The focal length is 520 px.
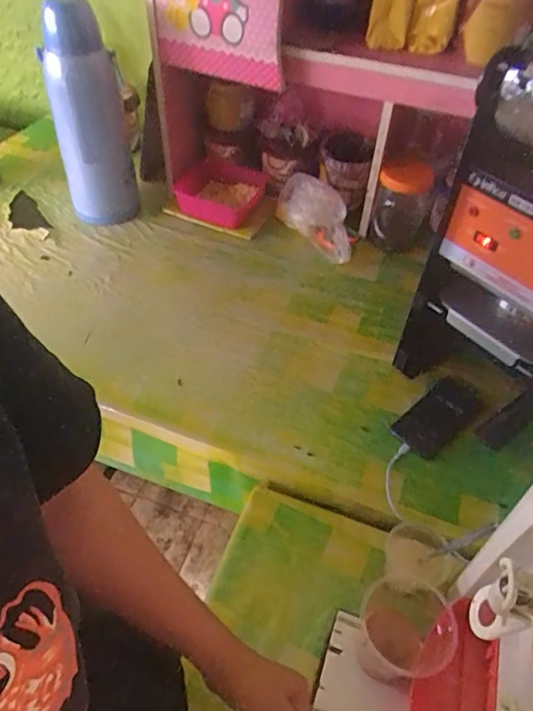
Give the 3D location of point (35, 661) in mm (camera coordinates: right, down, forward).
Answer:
(-91, 120, 203)

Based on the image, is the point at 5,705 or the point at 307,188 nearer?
the point at 5,705

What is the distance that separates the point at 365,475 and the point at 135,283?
550mm

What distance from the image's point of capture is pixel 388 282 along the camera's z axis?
0.993m

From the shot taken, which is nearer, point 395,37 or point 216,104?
point 395,37

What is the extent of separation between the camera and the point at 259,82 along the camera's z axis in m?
0.904

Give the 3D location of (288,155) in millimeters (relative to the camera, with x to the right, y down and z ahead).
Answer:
(48, -439, 1134)

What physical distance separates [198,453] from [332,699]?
34.3 centimetres

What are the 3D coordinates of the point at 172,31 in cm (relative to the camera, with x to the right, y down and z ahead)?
(-16.2, -55.7, 88.9)

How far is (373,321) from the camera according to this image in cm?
91.8

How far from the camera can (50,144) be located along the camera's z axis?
4.251ft

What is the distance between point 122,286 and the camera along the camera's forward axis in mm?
961

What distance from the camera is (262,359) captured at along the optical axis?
2.769 ft

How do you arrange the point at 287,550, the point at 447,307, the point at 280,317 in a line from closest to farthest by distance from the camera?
1. the point at 287,550
2. the point at 447,307
3. the point at 280,317

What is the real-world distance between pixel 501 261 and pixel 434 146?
362 mm

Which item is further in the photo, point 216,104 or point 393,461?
point 216,104

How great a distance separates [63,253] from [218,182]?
37.8cm

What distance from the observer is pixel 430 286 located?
77.4 centimetres

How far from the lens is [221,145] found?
1151 millimetres

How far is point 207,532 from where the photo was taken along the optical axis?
1.438m

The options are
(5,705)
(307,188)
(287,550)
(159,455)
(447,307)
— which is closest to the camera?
(5,705)

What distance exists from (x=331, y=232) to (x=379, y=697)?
76.9cm

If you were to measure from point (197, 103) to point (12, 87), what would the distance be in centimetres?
71.8
